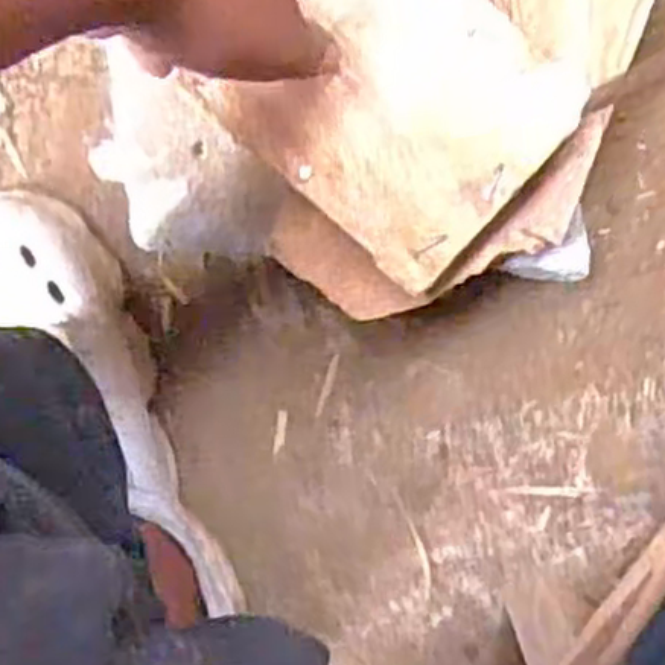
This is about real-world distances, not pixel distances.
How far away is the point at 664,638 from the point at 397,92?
22.6cm

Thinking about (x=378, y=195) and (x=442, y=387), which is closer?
(x=378, y=195)

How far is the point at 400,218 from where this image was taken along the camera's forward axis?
0.432 meters

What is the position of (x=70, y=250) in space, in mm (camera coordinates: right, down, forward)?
(-122, -39, 517)

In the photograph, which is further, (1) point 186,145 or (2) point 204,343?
(2) point 204,343

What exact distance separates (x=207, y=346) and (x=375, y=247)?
0.167 metres

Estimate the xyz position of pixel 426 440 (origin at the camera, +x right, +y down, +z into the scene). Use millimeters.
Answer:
(51, 58, 588)

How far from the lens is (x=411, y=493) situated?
59.3 centimetres

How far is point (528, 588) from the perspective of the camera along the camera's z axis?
600mm

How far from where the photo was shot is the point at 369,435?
1.925ft

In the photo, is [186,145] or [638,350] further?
[638,350]

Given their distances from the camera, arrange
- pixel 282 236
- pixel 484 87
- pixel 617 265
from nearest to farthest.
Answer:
pixel 484 87, pixel 282 236, pixel 617 265

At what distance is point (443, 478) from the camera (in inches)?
23.32

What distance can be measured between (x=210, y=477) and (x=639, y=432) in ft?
0.765

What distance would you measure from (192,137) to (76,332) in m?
0.104

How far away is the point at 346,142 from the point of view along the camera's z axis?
0.426 metres

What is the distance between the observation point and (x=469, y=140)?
425mm

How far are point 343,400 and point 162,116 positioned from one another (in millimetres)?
182

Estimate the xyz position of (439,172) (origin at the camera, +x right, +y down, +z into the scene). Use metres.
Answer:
(0.042, -0.063, 0.428)

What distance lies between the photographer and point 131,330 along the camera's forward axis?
0.551 meters

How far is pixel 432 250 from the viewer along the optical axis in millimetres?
434

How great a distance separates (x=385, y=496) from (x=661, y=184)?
221 millimetres

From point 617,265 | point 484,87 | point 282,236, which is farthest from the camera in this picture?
point 617,265
